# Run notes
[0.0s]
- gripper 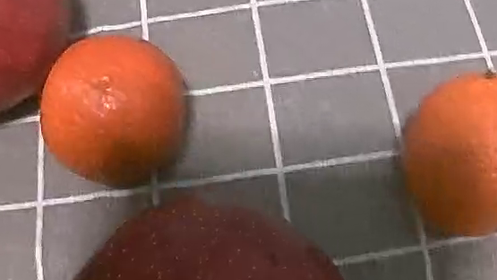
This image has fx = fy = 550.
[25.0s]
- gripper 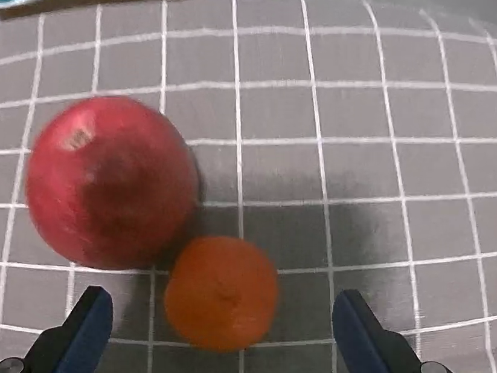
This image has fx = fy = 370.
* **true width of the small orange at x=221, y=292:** 0.039 m
